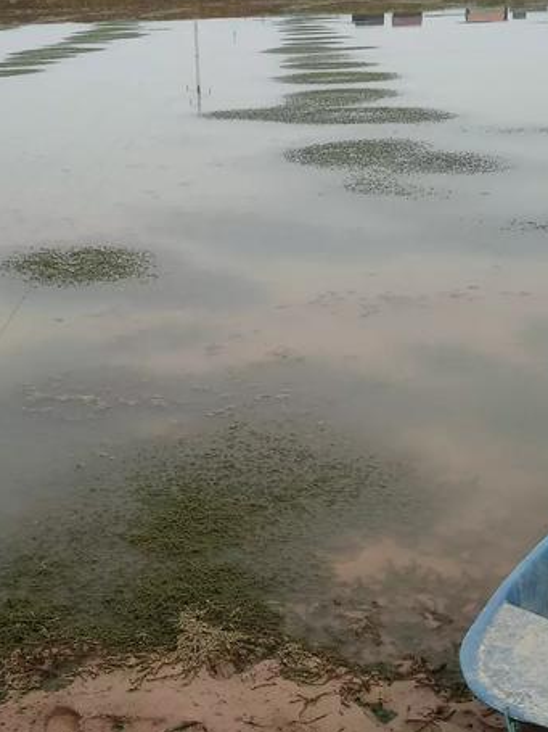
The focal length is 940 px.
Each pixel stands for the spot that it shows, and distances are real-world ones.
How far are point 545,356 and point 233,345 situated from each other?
3.11 meters

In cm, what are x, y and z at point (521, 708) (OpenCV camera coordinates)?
(109, 151, 412)

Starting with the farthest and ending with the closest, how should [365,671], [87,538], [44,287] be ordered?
[44,287] → [87,538] → [365,671]

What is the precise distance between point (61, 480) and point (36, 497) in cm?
30

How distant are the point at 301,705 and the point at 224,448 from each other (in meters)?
3.07

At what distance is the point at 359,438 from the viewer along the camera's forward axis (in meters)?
7.88

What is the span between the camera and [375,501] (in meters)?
6.94

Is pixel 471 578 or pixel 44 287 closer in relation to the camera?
pixel 471 578

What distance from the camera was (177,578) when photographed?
6.05 meters

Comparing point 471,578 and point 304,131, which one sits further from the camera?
point 304,131

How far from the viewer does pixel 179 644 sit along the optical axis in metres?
5.43

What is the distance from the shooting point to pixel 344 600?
5.81 meters

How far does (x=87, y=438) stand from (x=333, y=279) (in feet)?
15.2

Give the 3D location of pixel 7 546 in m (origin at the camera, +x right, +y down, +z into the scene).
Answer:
(-1.88, 1.27, 6.51)

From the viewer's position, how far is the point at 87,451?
25.5 feet

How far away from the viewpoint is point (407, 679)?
5.14 metres

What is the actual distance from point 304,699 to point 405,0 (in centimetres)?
8059

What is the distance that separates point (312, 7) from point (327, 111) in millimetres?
57029

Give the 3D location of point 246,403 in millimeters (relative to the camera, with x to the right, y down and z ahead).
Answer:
(-251, 342, 8556)

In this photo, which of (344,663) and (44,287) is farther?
(44,287)

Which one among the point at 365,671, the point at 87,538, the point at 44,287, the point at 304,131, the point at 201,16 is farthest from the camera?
the point at 201,16

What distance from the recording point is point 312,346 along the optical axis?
32.0 feet

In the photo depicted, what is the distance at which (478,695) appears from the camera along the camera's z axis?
13.6 ft
